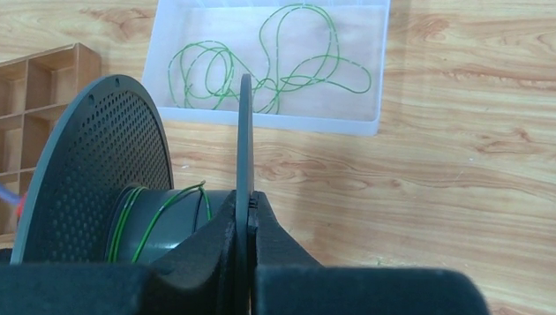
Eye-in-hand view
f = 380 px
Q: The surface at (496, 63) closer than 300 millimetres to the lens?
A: Nope.
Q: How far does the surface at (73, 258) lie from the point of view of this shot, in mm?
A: Somewhere near 135 millimetres.
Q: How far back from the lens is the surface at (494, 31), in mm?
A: Roughly 437 millimetres from the viewpoint.
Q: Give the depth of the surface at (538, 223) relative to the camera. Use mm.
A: I'd estimate 391 millimetres.
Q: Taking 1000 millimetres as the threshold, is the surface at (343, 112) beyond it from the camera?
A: Nope.
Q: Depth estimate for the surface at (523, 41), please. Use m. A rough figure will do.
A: That's 0.43 metres.
